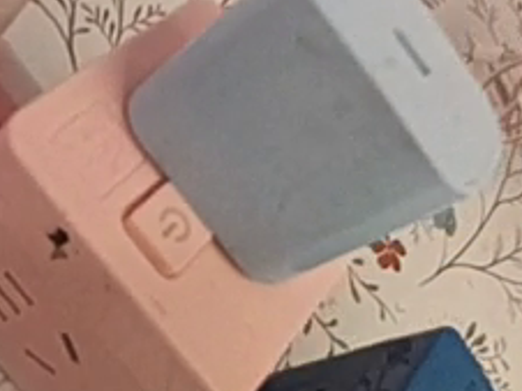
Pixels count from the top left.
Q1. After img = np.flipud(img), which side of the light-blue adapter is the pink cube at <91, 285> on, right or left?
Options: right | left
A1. left

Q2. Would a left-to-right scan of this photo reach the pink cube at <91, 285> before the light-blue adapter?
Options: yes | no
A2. yes

